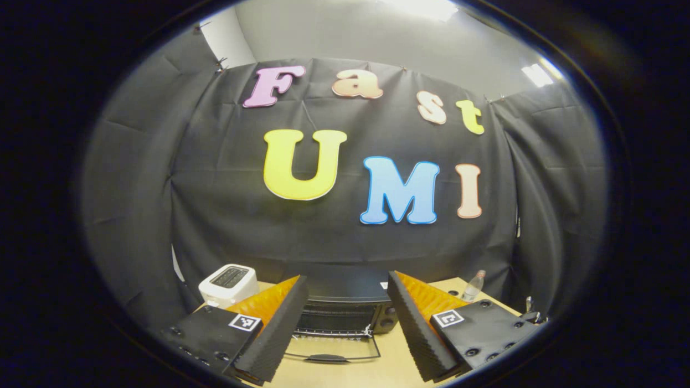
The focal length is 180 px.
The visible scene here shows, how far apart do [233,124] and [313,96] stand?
429mm

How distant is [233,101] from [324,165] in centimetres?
66.8

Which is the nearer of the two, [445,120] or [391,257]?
[391,257]

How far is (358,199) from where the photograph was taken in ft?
2.371

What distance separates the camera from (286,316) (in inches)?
3.12

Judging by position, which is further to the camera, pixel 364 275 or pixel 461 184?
pixel 461 184

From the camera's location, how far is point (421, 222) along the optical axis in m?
0.737

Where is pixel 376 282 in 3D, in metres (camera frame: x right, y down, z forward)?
(0.096, 0.295, 0.459)

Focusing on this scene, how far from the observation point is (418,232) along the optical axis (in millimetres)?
732

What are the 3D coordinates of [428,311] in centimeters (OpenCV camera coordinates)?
(4.9, 7.7, 7.2)

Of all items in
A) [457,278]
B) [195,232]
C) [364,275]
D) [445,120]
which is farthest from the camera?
[445,120]

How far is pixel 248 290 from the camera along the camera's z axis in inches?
16.64

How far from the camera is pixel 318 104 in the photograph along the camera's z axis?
29.49 inches

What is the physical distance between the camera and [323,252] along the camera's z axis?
0.679 metres

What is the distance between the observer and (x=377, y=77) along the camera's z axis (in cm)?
77.7

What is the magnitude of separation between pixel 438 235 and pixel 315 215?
58.1 centimetres

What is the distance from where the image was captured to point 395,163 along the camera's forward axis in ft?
2.484

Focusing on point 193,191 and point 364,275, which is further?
point 193,191

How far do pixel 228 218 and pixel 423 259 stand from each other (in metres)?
0.903

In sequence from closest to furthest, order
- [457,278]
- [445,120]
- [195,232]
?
[195,232]
[457,278]
[445,120]

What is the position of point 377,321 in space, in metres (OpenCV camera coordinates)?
(0.092, 0.399, 0.364)

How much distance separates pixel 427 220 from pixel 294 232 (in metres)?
0.587

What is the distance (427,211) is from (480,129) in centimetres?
78.1
